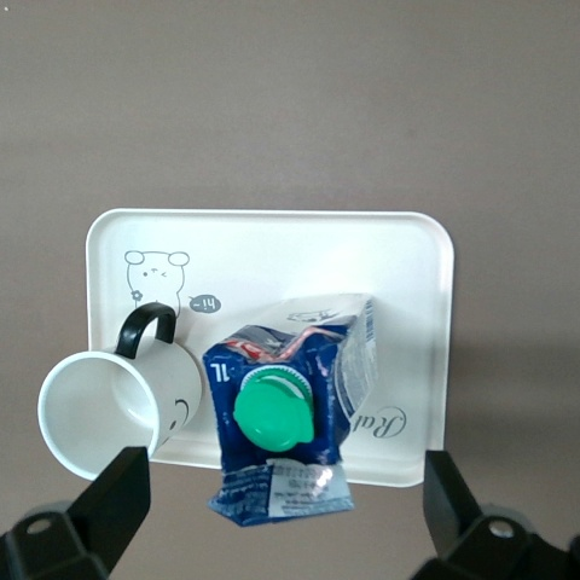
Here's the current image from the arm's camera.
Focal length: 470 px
If pixel size alone were used to judge real size, would that method underestimate or overestimate the green cap @ (274, 405) relative to the white cup?
Answer:
overestimate
To find the white cup in a copy of this photo flipped top-to-bottom, should you look on the right or left?
Answer:
left
Does the white cup sit sideways between the green cap @ (274, 405) and the image's left edge?
Answer:
yes
If this were one lens of a stereo pair, which would show the smaller disparity between left and right images: the green cap @ (274, 405) or the white cup?
Answer:
the white cup
